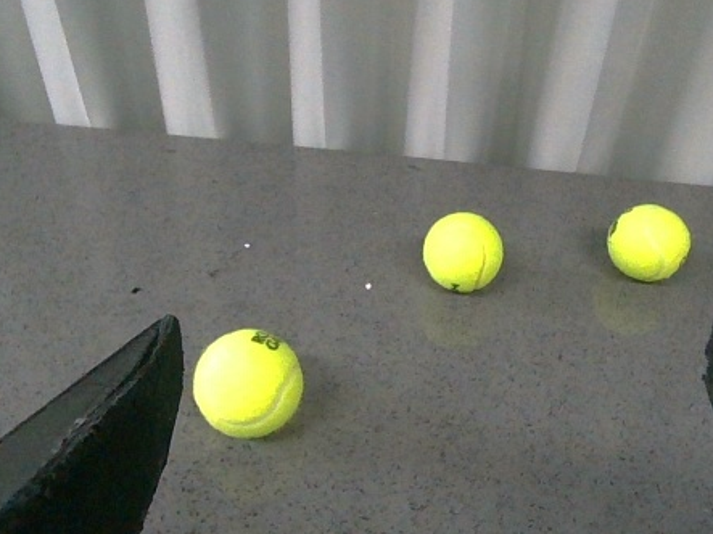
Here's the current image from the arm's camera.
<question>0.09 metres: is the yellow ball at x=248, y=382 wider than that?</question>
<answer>No</answer>
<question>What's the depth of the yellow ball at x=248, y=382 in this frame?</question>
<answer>About 14.7 inches</answer>
